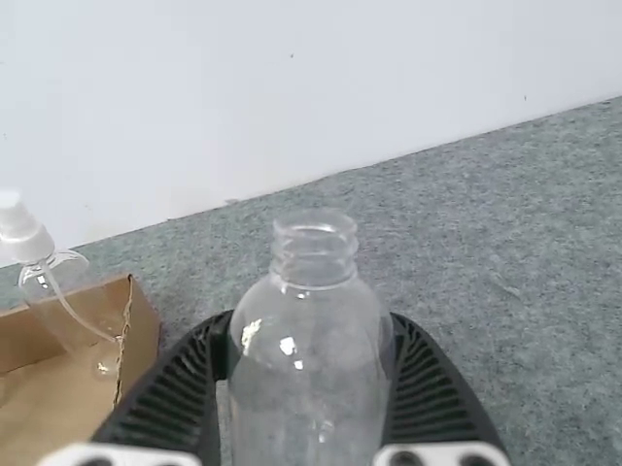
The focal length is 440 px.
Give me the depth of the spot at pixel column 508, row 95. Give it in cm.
approx. 45.2cm
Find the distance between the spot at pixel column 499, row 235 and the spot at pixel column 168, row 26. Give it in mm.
approx. 319mm
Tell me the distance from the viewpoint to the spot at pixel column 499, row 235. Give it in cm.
approx. 34.4cm
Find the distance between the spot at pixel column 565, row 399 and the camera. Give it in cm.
approx. 23.7cm
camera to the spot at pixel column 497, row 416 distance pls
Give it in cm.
approx. 23.8cm
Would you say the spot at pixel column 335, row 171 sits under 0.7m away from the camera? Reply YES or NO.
YES
